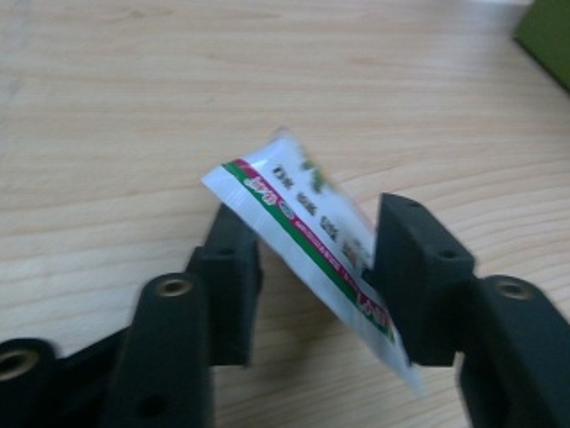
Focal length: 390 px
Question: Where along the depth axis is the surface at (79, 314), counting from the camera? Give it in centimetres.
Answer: Around 12 cm

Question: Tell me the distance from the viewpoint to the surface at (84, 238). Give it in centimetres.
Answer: Around 14 cm

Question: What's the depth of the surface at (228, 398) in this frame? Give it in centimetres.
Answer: Around 12 cm

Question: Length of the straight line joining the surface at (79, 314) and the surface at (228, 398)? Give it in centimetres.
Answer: Around 6 cm

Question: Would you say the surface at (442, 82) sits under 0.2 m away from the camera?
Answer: No

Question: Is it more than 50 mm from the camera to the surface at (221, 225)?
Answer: Yes

